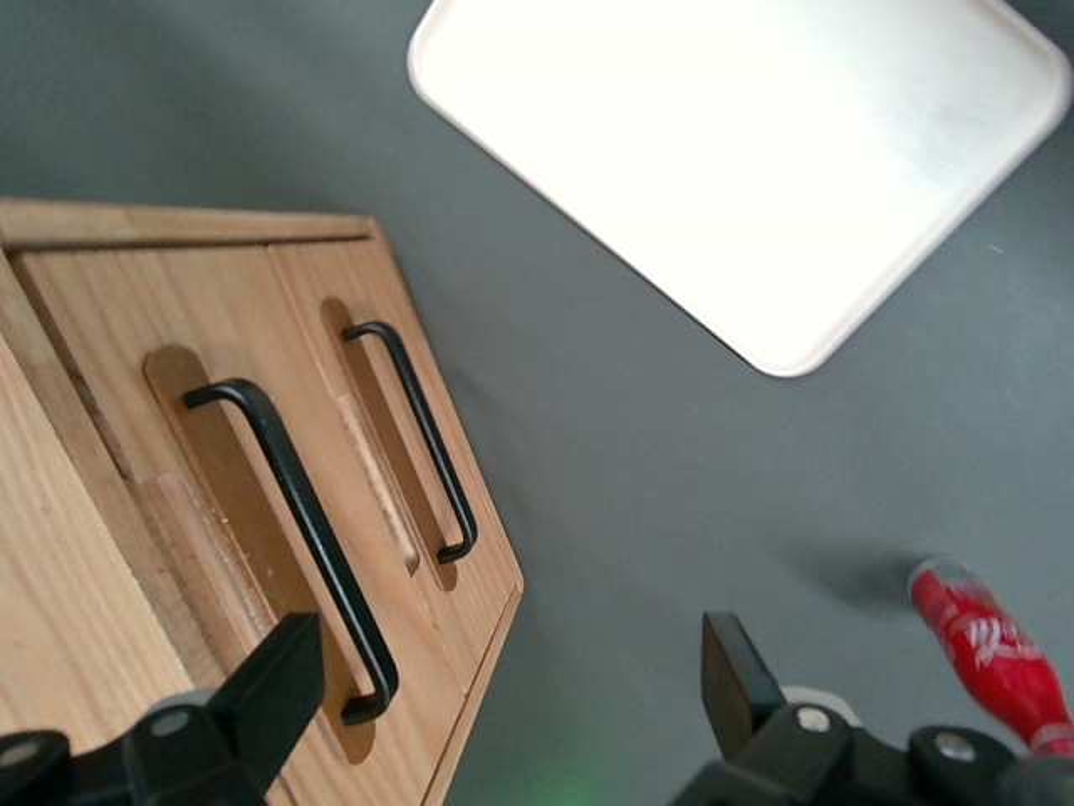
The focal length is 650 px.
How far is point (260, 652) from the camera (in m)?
0.123
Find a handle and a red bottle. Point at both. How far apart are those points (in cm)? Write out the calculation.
Handle: pixel (453, 553), depth ~ 43.5 cm
Red bottle: pixel (1009, 675), depth ~ 39.9 cm
Difference across the image ~ 35.8 cm
Depth difference = 43.5 - 39.9 = 3.6 cm
Straight-line distance = sqrt(difference across the image**2 + depth difference**2) = sqrt(35.8**2 + 3.6**2) = 36.0 cm
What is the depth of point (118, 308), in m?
0.255
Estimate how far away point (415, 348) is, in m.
0.510
